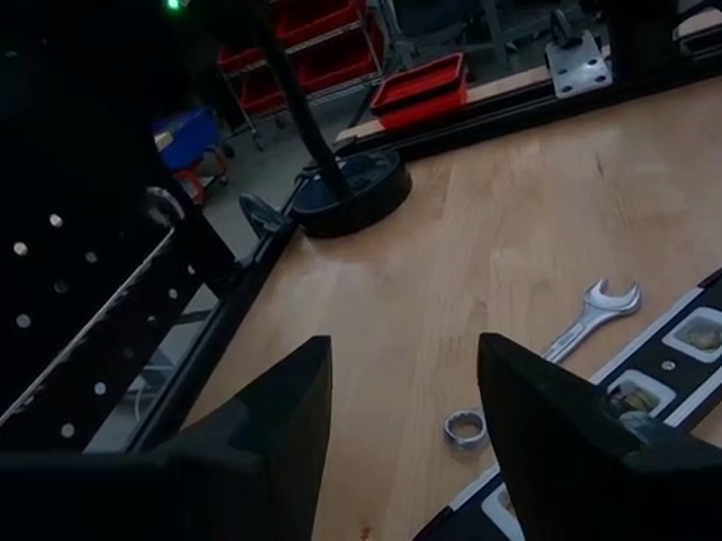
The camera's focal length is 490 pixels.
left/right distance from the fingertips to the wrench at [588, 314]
120 millimetres to the right

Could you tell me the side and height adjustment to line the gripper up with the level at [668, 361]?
132 millimetres to the right, 59 millimetres down

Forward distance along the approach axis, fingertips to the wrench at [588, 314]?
160 millimetres

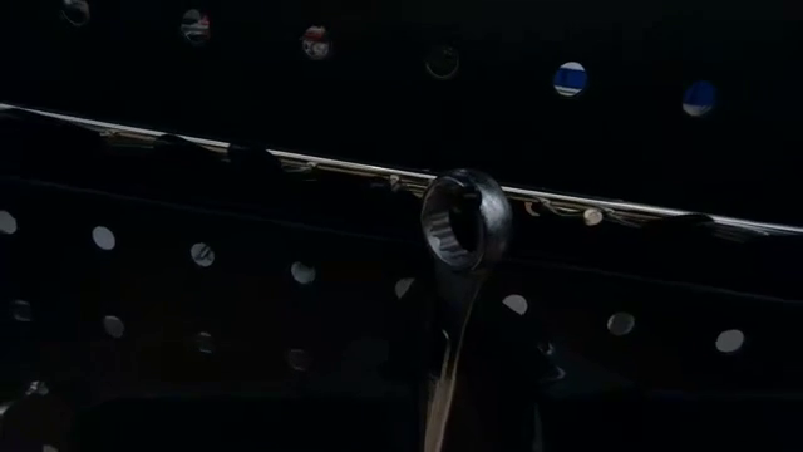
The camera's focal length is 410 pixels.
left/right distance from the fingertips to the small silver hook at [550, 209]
33 millimetres to the right

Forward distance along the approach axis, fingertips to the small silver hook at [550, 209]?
19 millimetres

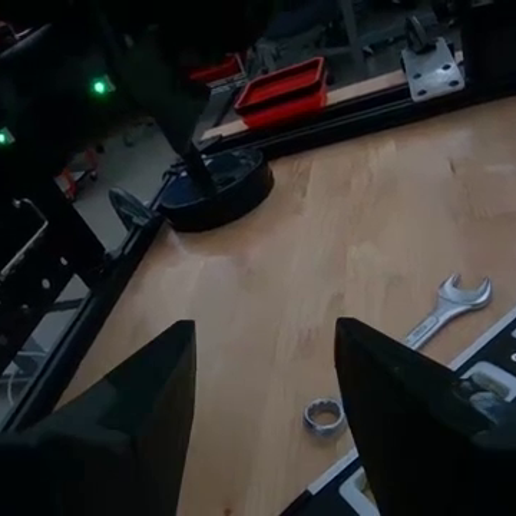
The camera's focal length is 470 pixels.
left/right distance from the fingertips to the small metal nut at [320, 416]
42 millimetres to the right

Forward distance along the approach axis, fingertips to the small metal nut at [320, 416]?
117 millimetres

